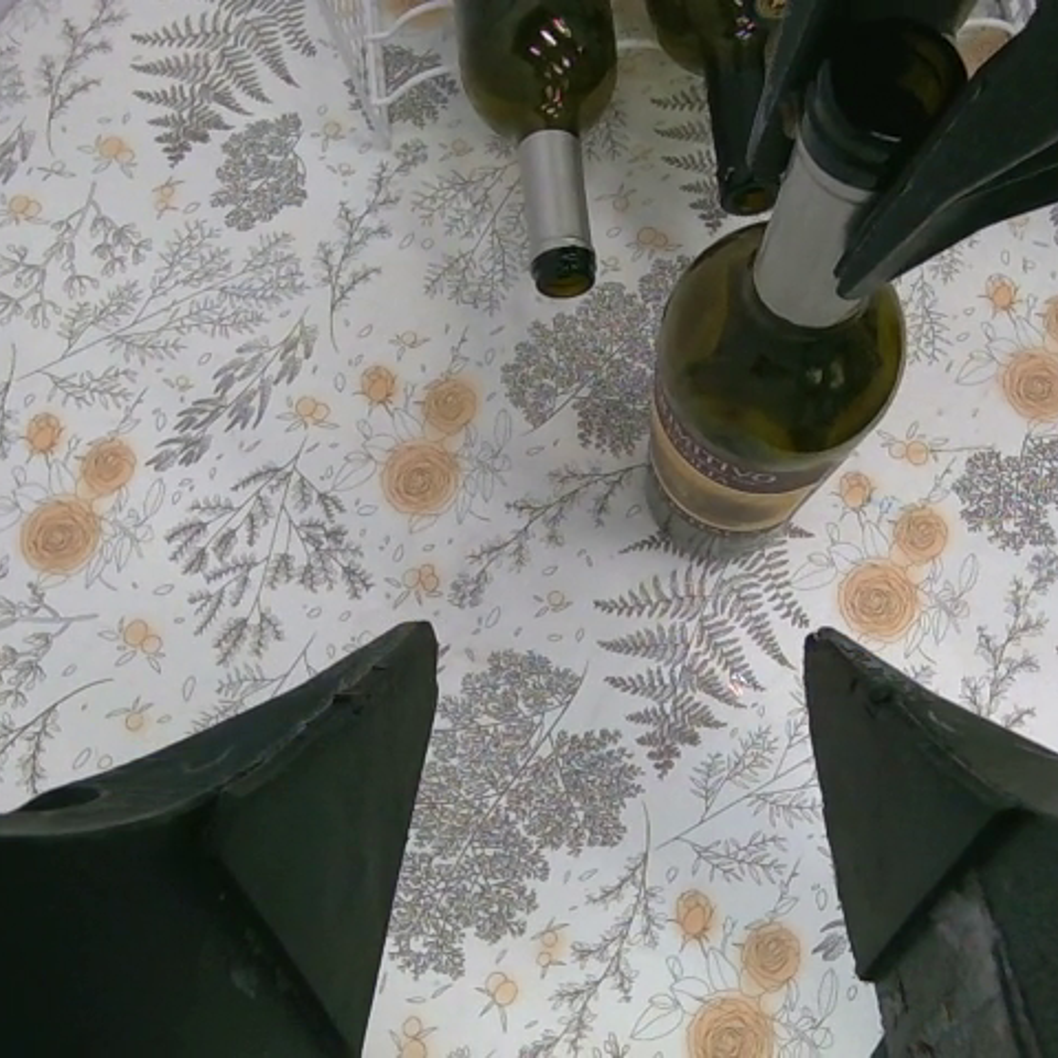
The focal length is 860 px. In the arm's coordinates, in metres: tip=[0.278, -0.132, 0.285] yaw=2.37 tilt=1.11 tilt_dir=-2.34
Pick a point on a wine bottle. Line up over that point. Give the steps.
Wine bottle: at (715, 38)
Where the gripper would land: (618, 715)
Error right in the picture ≈ 0.041 m
Error up in the picture ≈ 0.304 m
Picture right, in the arm's axes = (cos(yaw), sin(yaw)) = (cos(2.37), sin(2.37)) = (-0.717, 0.697)
Picture up, in the arm's axes = (-sin(yaw), cos(yaw)) = (-0.697, -0.717)
Move = error right * picture right + error up * picture up = 0.041 * (-0.717, 0.697) + 0.304 * (-0.697, -0.717) = (-0.241, -0.189) m
New position = tip + move = (0.278, -0.132) + (-0.241, -0.189) = (0.037, -0.321) m
Length of the move = sqrt((-0.241)^2 + (-0.189)^2) = 0.306 m
Already lined up (within 0.02 m)? 0.306 >= 0.02, so no
